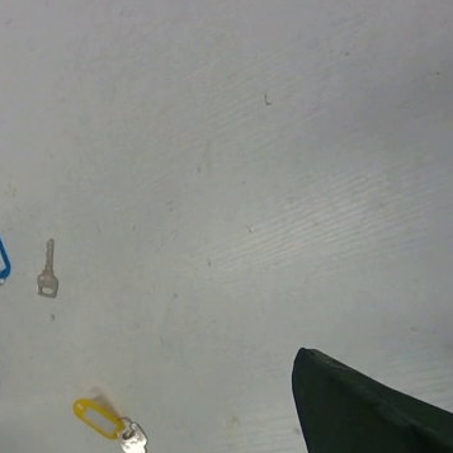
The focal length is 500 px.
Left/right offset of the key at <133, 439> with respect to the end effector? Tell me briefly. Should be 1.2 centimetres left.
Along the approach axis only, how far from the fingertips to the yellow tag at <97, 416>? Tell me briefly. Roughly 11.5 centimetres ahead of the tips.
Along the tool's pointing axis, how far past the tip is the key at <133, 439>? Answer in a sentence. The key at <133, 439> is 9.2 centimetres ahead.
